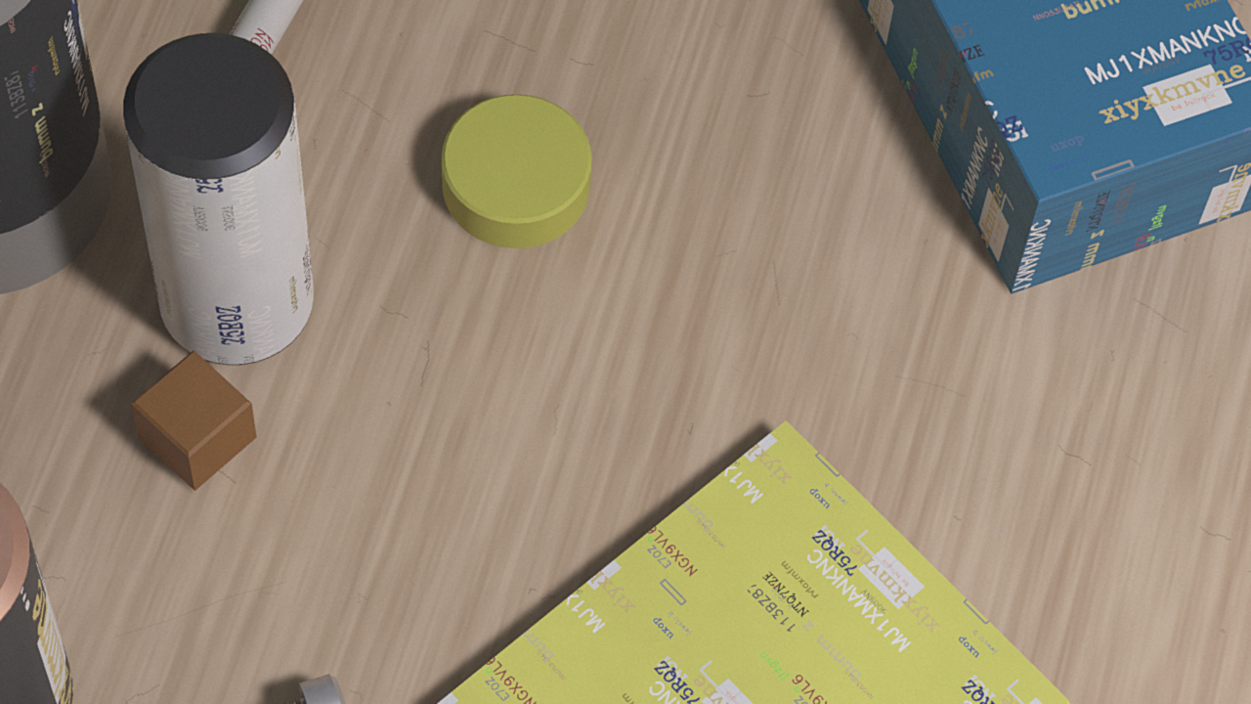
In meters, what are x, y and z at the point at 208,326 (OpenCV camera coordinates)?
(-0.139, -0.009, 1.082)

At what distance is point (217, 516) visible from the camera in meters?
1.08

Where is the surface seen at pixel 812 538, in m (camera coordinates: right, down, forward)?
(0.062, 0.062, 1.074)

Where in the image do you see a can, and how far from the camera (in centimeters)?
(221, 196), 100.5 centimeters

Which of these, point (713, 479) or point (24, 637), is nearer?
point (24, 637)

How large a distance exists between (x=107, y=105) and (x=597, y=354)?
0.20 metres

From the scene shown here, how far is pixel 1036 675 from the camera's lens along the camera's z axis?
105.4cm

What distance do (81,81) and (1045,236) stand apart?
1.074ft

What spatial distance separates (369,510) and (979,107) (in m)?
0.25

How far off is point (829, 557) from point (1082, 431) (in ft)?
0.35

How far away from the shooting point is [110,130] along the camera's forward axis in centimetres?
115.2

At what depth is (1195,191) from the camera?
1119mm

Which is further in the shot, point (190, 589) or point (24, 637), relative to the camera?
point (190, 589)

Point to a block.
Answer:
(194,419)

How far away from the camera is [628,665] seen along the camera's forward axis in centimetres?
105.1

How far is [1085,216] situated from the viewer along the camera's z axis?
43.37 inches

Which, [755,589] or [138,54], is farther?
[138,54]

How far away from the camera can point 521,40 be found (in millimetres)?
1176

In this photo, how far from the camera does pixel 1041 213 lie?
108.5 centimetres
